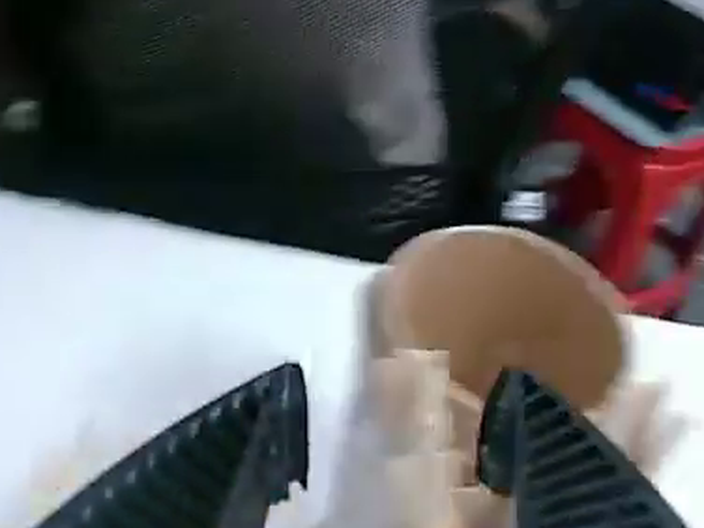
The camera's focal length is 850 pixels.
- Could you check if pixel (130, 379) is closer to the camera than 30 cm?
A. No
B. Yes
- A.
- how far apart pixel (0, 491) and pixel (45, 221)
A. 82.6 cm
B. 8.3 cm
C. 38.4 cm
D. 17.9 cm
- D.
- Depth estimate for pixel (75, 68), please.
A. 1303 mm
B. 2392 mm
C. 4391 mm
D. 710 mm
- D.
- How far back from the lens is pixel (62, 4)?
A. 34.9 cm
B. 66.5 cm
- B.
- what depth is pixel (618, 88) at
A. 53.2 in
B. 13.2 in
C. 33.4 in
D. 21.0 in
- A.
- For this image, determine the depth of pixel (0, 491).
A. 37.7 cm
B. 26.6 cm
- A.
